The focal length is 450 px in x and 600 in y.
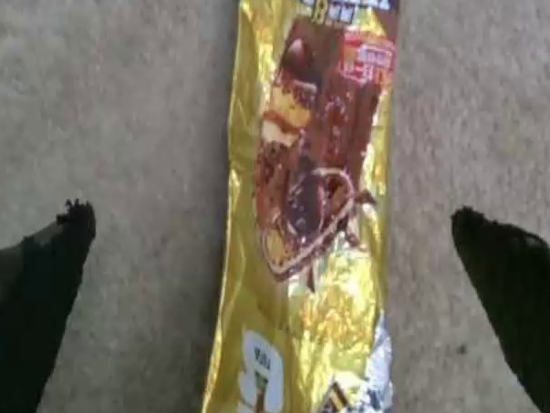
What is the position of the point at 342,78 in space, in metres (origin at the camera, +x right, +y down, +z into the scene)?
(0.026, -0.038, 0.181)

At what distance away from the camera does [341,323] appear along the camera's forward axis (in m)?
0.15

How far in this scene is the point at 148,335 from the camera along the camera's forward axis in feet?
0.44

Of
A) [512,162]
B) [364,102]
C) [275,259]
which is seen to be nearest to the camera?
[275,259]

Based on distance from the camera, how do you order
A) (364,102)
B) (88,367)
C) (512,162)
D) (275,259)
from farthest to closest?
(512,162) → (364,102) → (275,259) → (88,367)

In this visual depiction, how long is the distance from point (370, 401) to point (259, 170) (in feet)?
0.23

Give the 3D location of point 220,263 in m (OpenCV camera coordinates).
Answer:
(-0.019, 0.014, 0.149)

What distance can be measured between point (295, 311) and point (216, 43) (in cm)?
8.3

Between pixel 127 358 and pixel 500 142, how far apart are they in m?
0.18

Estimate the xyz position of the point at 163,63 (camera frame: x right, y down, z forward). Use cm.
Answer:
(-4.1, -3.9, 16.1)

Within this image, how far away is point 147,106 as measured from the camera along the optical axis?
0.15 metres

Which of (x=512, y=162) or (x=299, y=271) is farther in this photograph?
(x=512, y=162)

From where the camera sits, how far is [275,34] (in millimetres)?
176

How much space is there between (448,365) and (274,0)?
0.13 meters

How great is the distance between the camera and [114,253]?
0.450 ft

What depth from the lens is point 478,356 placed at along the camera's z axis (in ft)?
0.58

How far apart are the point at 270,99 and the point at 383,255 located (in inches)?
2.39

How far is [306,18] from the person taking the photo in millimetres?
185

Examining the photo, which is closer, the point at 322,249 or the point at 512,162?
the point at 322,249

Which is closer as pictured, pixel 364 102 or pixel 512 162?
pixel 364 102

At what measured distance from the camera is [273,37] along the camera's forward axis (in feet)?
0.57

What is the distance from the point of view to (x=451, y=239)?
189 millimetres

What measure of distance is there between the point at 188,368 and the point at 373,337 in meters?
0.06
